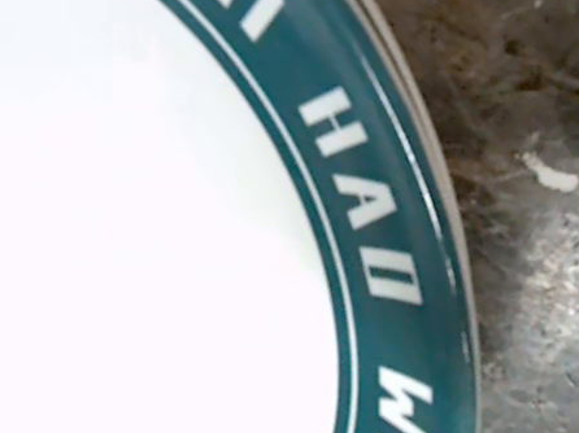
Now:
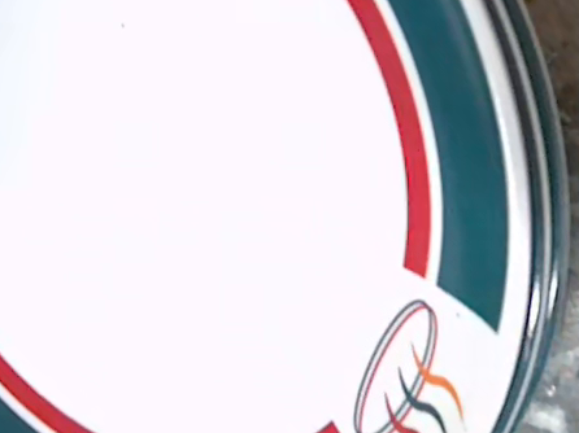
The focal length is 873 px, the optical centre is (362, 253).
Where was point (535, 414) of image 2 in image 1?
out of view
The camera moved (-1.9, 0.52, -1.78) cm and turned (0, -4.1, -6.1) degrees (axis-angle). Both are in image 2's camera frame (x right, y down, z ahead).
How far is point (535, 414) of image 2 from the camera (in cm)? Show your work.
Match in image 1: out of view, so can't triangulate
Estimated depth ≈ 19.1 cm
